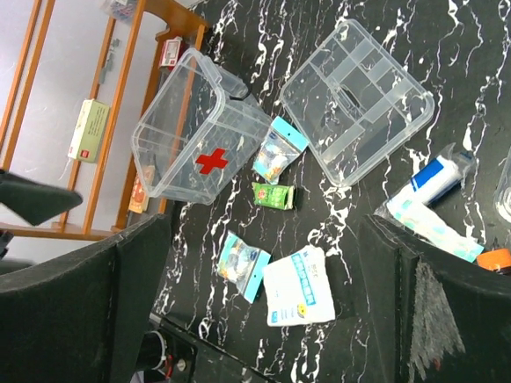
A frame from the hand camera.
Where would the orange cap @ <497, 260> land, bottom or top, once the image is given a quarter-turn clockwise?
bottom

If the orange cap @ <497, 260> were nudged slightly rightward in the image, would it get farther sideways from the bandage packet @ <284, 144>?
yes

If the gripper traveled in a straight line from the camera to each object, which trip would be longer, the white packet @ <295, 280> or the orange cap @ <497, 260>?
the white packet

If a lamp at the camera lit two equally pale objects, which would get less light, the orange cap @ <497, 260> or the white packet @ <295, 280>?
the white packet

